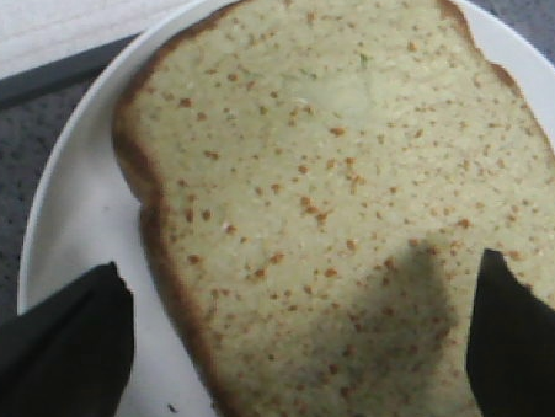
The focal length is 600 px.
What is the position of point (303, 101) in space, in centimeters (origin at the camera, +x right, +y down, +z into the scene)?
(0.6, -2.6, 14.4)

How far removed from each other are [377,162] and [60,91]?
87mm

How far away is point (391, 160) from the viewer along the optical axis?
5.76 inches

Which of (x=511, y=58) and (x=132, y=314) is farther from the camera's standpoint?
(x=511, y=58)

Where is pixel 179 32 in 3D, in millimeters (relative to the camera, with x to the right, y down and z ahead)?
(-25, -44, 153)

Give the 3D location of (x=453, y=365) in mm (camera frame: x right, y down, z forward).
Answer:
(42, 37, 144)

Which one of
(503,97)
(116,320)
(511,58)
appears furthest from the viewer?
(511,58)

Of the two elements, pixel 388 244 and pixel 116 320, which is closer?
pixel 116 320

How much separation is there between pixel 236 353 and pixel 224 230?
2.7cm

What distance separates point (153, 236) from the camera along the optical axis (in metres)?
0.141

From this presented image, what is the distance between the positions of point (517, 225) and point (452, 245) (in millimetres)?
20

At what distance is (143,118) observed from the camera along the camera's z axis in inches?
5.65

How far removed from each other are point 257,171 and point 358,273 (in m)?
0.034

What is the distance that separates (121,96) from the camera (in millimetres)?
149

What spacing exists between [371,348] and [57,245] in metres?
0.077

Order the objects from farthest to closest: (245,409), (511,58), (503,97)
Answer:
(511,58), (503,97), (245,409)

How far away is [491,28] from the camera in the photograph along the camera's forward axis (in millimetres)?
185

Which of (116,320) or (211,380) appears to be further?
(211,380)

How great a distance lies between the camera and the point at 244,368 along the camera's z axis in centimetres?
13.7

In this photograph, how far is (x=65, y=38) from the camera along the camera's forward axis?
0.162m

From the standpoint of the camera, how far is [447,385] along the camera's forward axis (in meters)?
0.143

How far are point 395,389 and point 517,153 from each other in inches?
2.71

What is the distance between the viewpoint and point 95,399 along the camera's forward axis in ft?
0.336
